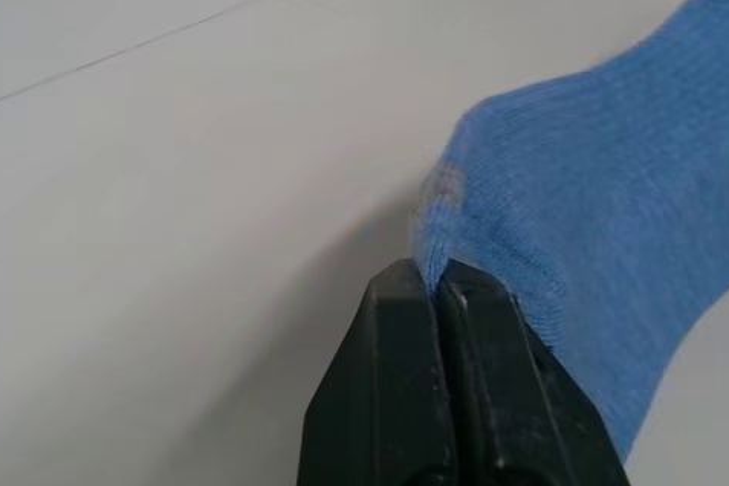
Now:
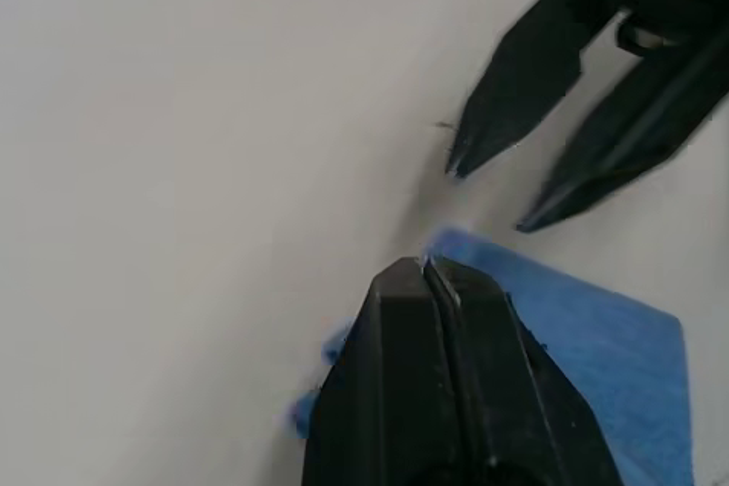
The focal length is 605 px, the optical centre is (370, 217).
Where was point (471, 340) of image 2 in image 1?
on the gripper
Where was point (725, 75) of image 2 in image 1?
out of view
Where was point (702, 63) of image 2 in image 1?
out of view
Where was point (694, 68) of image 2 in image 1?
out of view
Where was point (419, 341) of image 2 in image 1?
on the gripper
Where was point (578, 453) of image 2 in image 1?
on the gripper
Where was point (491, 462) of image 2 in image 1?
on the gripper
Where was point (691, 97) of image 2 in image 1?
out of view
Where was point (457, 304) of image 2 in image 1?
on the gripper
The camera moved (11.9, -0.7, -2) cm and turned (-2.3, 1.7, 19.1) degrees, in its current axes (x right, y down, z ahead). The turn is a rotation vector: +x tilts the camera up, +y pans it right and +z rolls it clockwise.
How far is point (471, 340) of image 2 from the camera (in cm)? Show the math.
Same point in image 1: it moves with the camera, so can't triangulate
Depth by eye ≈ 6.8 cm
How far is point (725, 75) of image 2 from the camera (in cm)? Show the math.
Same point in image 1: out of view, so can't triangulate
Depth by eye ≈ 13.8 cm
